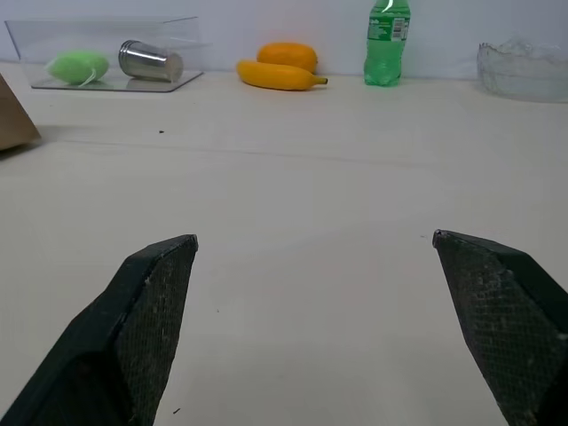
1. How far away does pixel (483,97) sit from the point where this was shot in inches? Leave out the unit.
20.4
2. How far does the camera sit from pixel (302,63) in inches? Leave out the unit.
23.8
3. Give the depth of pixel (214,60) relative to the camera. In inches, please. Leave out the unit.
26.1
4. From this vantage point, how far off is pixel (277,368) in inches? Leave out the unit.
5.0
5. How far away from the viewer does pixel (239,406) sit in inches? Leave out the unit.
4.3
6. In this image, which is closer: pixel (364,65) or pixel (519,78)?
pixel (519,78)
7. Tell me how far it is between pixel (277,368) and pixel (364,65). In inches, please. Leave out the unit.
21.6
